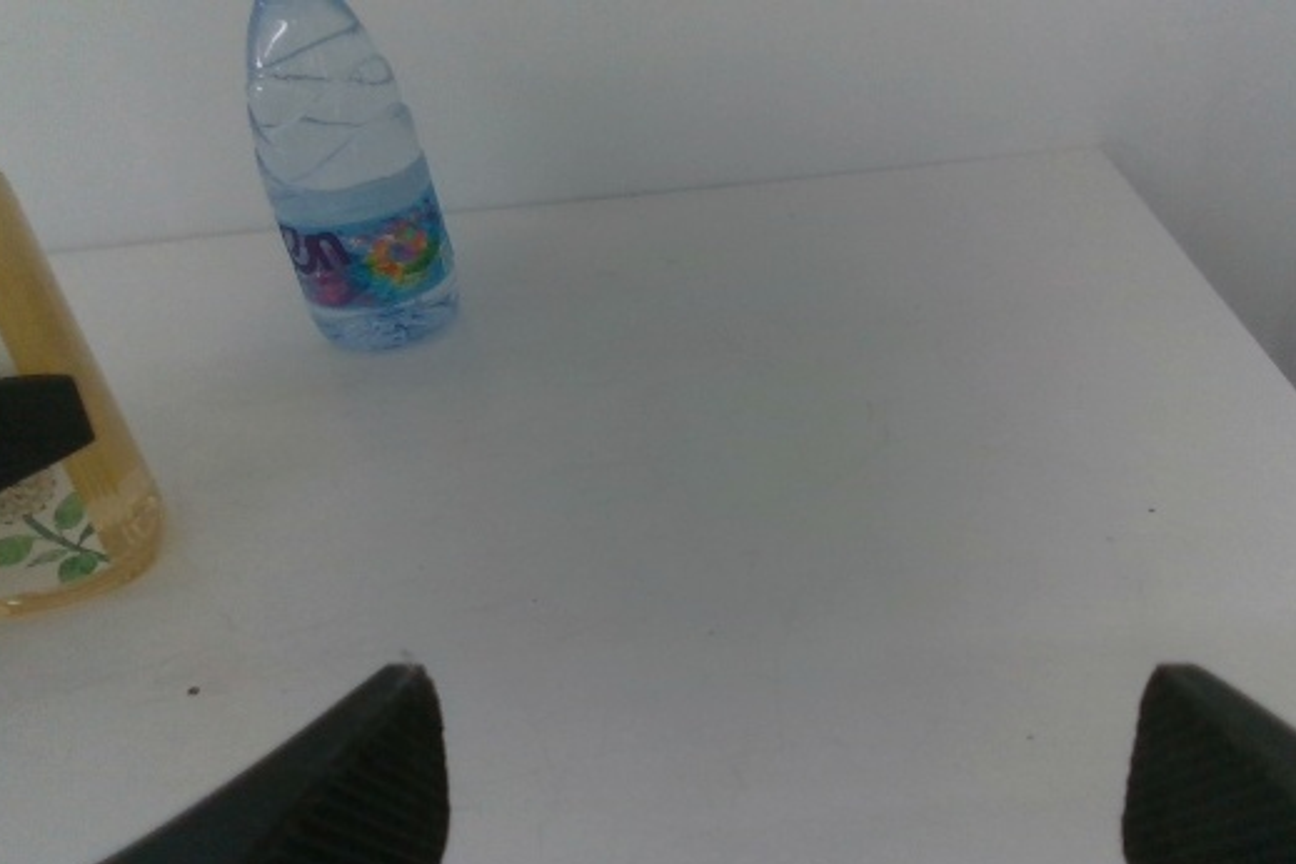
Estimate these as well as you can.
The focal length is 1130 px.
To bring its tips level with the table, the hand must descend 13.9 centimeters.
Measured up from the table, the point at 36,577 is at 1.6 centimeters.
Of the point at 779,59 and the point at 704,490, the point at 779,59 is higher.
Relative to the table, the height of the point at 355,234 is 5.7 centimeters.
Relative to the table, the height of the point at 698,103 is 4.9 centimeters.
